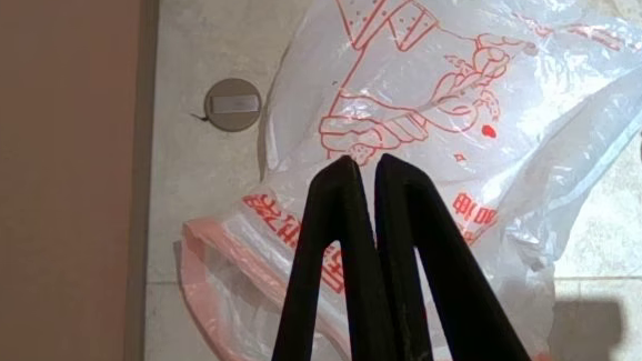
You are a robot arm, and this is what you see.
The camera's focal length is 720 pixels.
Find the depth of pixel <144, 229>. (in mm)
The depth is 670 millimetres.
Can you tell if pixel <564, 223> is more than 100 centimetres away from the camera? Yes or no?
No
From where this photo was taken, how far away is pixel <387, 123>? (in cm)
Approximately 64.8 centimetres.
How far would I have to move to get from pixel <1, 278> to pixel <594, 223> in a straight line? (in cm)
About 54.9 centimetres apart.
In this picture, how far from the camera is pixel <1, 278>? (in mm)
Estimated at 395 millimetres.
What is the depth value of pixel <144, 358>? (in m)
I'd estimate 0.646 metres.
